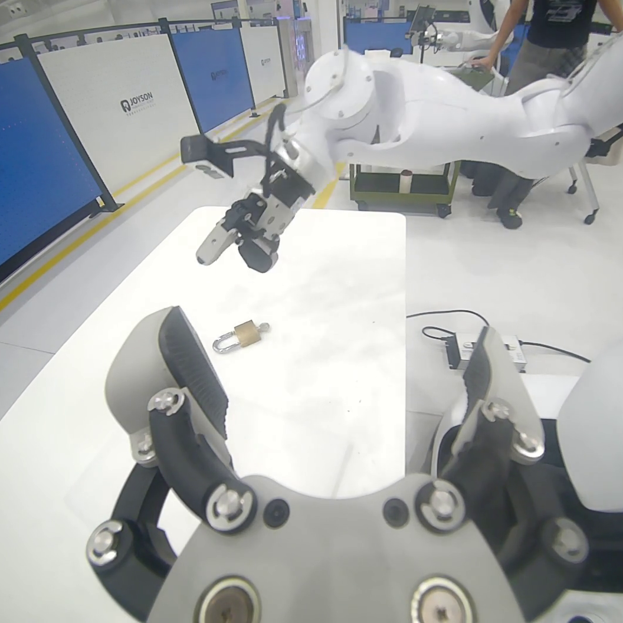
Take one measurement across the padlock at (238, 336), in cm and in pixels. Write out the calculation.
True size ≈ 9.7 cm
Endpoints: (213, 348), (268, 324)
Size in pixels = √((268 − 213)² + (348 − 324)²) = 60 px
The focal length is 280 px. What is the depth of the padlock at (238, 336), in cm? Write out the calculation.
Depth = focal length × true size / size in pixels = 280 × 9.7 / 60 = 45.3 cm
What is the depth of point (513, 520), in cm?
6.7
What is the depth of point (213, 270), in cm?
59.0
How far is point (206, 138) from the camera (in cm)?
31.7
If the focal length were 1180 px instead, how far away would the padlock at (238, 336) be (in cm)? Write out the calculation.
Depth = focal length × true size / size in pixels = 1180 × 9.7 / 60 = 190.8 cm
